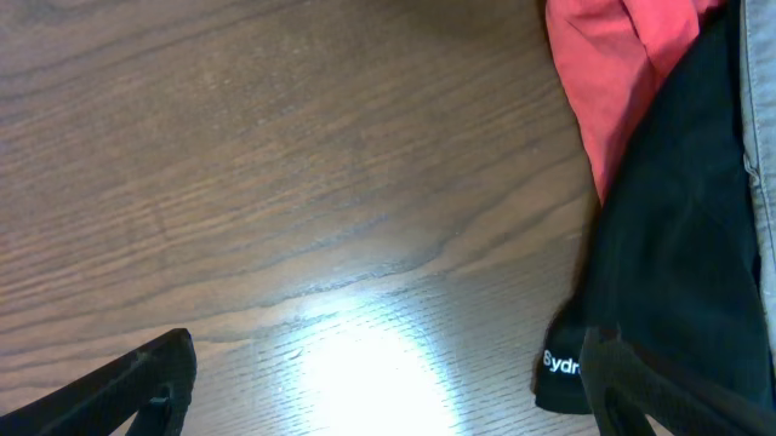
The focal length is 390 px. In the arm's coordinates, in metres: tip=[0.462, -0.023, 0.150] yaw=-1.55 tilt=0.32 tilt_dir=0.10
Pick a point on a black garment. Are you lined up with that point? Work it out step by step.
Black garment: at (669, 284)
Where the gripper would land: (391, 244)
Gap right in the picture ≈ 0.167 m
Gap up in the picture ≈ -0.018 m
Picture right, in the arm's axes = (cos(yaw), sin(yaw)) = (cos(-1.55), sin(-1.55)) = (0.021, -1.000)
Picture up, in the arm's axes = (-sin(yaw), cos(yaw)) = (1.000, 0.021)
Move = gap right * picture right + gap up * picture up = 0.167 * (0.021, -1.000) + (-0.018) * (1.000, 0.021) = (-0.014, -0.167) m
Goal = tip + move = (0.462, -0.023) + (-0.014, -0.167) = (0.448, -0.190) m
Distance to move = sqrt((-0.014)^2 + (-0.167)^2) = 0.168 m
Lined up (within 0.02 m)? 0.168 >= 0.02, so no
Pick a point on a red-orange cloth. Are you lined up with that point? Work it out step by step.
Red-orange cloth: at (621, 40)
Where the gripper would land: (391, 244)
Gap right in the picture ≈ 0.130 m
Gap up in the picture ≈ 0.122 m
Picture right, in the arm's axes = (cos(yaw), sin(yaw)) = (cos(-1.55), sin(-1.55)) = (0.021, -1.000)
Picture up, in the arm's axes = (-sin(yaw), cos(yaw)) = (1.000, 0.021)
Move = gap right * picture right + gap up * picture up = 0.130 * (0.021, -1.000) + 0.122 * (1.000, 0.021) = (0.125, -0.127) m
Goal = tip + move = (0.462, -0.023) + (0.125, -0.127) = (0.587, -0.150) m
Distance to move = sqrt(0.125^2 + (-0.127)^2) = 0.178 m
Lined up (within 0.02 m)? 0.178 >= 0.02, so no
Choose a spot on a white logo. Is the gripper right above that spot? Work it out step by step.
White logo: at (566, 365)
Where the gripper would land: (391, 244)
Gap right in the picture ≈ 0.112 m
Gap up in the picture ≈ -0.075 m
Picture right, in the arm's axes = (cos(yaw), sin(yaw)) = (cos(-1.55), sin(-1.55)) = (0.021, -1.000)
Picture up, in the arm's axes = (-sin(yaw), cos(yaw)) = (1.000, 0.021)
Move = gap right * picture right + gap up * picture up = 0.112 * (0.021, -1.000) + (-0.075) * (1.000, 0.021) = (-0.073, -0.114) m
Goal = tip + move = (0.462, -0.023) + (-0.073, -0.114) = (0.389, -0.137) m
Distance to move = sqrt((-0.073)^2 + (-0.114)^2) = 0.135 m
Lined up (within 0.02 m)? 0.135 >= 0.02, so no
